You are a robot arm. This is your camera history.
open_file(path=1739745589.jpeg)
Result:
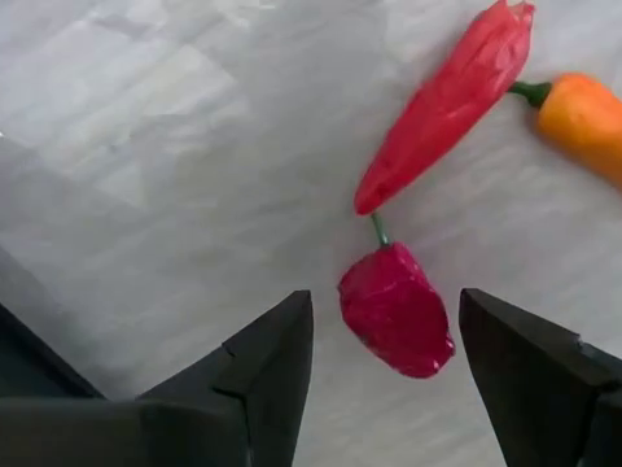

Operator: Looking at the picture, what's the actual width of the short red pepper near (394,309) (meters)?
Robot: 0.022 meters
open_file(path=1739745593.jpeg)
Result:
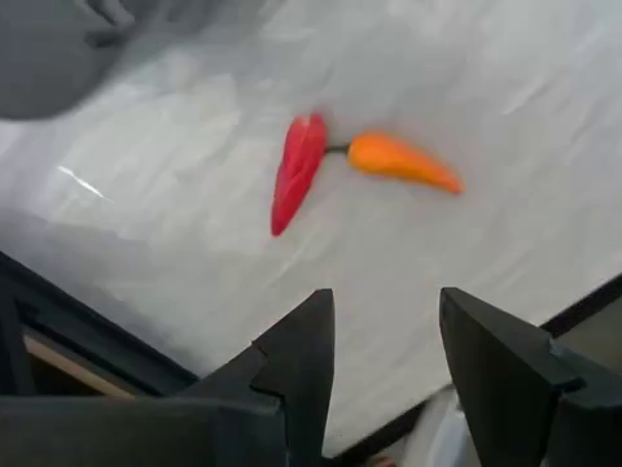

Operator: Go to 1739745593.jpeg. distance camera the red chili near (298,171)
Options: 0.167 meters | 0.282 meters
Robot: 0.167 meters
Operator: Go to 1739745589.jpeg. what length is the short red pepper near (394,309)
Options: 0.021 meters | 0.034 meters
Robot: 0.034 meters
